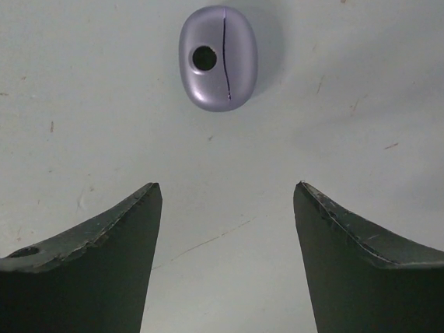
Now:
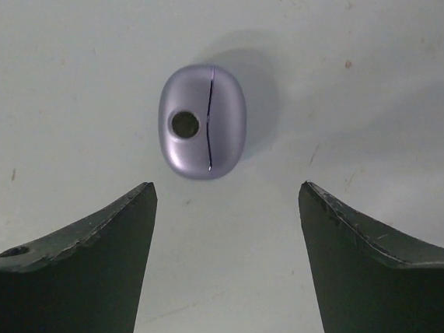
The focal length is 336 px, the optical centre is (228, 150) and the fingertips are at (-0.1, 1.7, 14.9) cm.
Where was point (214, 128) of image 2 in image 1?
[229, 63]
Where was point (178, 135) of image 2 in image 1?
[198, 69]
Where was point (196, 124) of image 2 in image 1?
[214, 57]
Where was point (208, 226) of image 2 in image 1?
[229, 158]
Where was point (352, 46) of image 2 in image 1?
out of view
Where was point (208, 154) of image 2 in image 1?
[227, 84]
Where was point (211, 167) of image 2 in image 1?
[230, 96]
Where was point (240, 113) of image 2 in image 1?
[251, 49]
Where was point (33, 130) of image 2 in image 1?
[67, 84]
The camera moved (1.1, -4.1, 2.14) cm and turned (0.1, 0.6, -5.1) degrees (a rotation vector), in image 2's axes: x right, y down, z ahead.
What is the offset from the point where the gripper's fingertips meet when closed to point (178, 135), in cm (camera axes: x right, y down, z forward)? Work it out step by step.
Same point in image 1: (198, 69)
Lens distortion: small
Corrected for the turn = (198, 69) rotated by (-0.1, -0.6, 5.1) degrees = (202, 67)
Parallax in y = 67 - 135 = -68 px
Pixels from centre = 67 - 150 = -83 px
Depth = (focal length * move down - pixels from centre * move ahead) / parallax = (336 * (-4.1) - (-83) * 2.14) / (-68) = (-1377.6 - (-177.62)) / (-68) = -1199.98 / (-68) = 17.6 cm
Right of the camera = (x - centre x) * depth / focal length = (178 - 228) * 17.6 / 336 = -2.6 cm
Down from the camera = (y - centre y) * depth / focal length = (135 - 150) * 17.6 / 336 = -0.8 cm
Offset = (right, down, depth) - fingertips = (-2.6, -0.8, 17.6) - (-0.1, 1.7, 14.9) = (-2.5, -2.5, 2.7) cm
Between the fingers? no
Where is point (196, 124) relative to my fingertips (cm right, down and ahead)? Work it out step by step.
Same point in image 1: (214, 57)
Lens distortion: small
Corrected for the turn = (214, 57) rotated by (-0.1, -0.6, 5.1) degrees = (219, 57)
Parallax in y = 57 - 124 = -67 px
Pixels from centre = 57 - 150 = -93 px
Depth = (focal length * move down - pixels from centre * move ahead) / parallax = (336 * (-4.1) - (-93) * 2.14) / (-67) = (-1377.6 - (-199.02)) / (-67) = -1178.58 / (-67) = 17.6 cm
Right of the camera = (x - centre x) * depth / focal length = (196 - 228) * 17.6 / 336 = -1.7 cm
Down from the camera = (y - centre y) * depth / focal length = (124 - 150) * 17.6 / 336 = -1.4 cm
Offset = (right, down, depth) - fingertips = (-1.7, -1.4, 17.6) - (-0.1, 1.7, 14.9) = (-1.6, -3.1, 2.7) cm
Between the fingers? no
